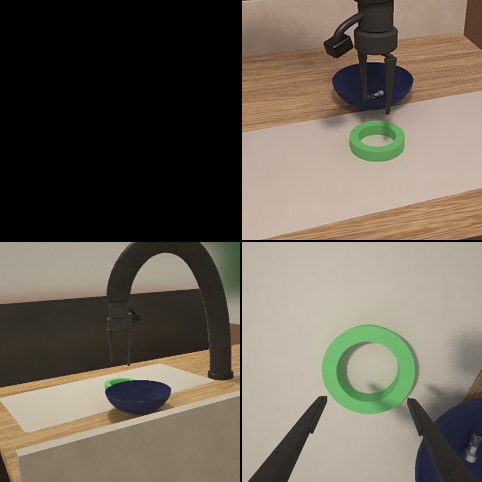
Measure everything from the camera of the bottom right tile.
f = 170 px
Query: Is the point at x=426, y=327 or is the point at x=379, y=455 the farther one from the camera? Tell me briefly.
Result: The more distant is the point at x=379, y=455.
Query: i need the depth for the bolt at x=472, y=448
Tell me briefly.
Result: It's roughly 0.230 m from the lens.
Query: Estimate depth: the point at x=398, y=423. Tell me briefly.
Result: Depth: 0.250 m.
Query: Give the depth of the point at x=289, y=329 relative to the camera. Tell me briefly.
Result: Approximately 0.225 m.
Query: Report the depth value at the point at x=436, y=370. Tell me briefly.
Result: About 0.223 m from the camera.
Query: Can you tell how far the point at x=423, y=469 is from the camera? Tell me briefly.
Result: Estimated at 0.231 m.
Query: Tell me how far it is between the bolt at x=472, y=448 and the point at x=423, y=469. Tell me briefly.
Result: Straight line: 0.073 m.
